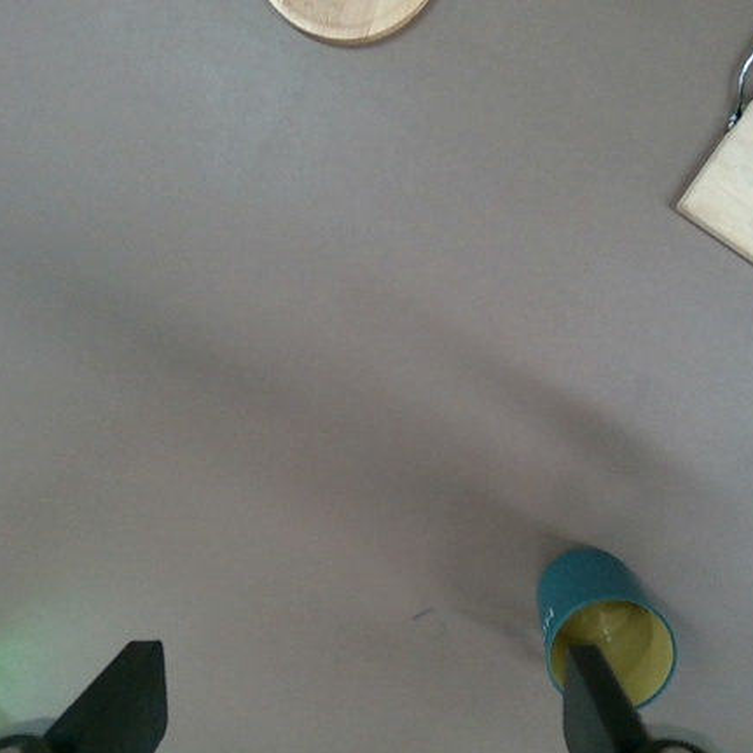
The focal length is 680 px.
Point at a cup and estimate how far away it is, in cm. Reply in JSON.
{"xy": [617, 619], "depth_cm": 48.8}
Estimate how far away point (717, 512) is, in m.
0.502
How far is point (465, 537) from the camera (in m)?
0.523
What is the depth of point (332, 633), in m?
0.546
